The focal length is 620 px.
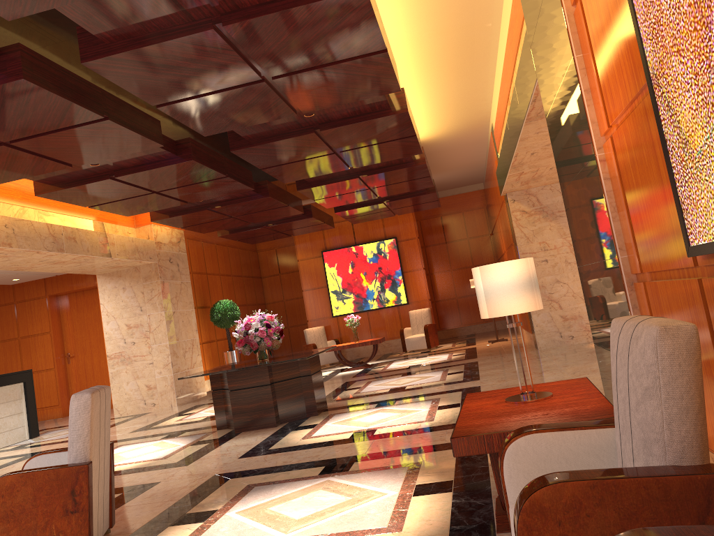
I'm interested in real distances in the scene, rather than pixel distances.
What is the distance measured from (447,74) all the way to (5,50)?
5636 mm

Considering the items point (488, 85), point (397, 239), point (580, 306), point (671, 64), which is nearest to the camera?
point (671, 64)

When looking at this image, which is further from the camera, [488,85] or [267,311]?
[267,311]

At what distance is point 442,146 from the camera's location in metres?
12.7

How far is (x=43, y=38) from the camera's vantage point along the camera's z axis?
581cm

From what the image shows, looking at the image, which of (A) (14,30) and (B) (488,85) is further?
(B) (488,85)

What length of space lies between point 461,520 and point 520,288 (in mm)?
1233

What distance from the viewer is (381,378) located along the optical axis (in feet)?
33.8

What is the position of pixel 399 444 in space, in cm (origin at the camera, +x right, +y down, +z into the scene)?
(35, 168, 516)

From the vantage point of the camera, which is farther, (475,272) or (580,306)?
(580,306)

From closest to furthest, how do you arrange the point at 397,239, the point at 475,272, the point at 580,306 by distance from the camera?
the point at 475,272 → the point at 580,306 → the point at 397,239

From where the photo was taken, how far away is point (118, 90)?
7.23m

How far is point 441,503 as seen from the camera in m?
3.50

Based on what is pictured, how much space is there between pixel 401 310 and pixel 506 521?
12.6 m

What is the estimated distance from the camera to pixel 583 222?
4207 millimetres

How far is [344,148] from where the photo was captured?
811 cm

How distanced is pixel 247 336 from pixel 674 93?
6290 mm

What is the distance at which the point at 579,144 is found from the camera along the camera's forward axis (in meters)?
3.90

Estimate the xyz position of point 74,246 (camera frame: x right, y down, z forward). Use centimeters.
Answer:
(-429, 5, 940)

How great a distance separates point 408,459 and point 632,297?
2.11 metres

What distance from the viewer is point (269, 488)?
14.7 ft

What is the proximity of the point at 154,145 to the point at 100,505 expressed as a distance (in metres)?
3.99

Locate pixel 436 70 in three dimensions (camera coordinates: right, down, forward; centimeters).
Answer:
(109, -234, 841)
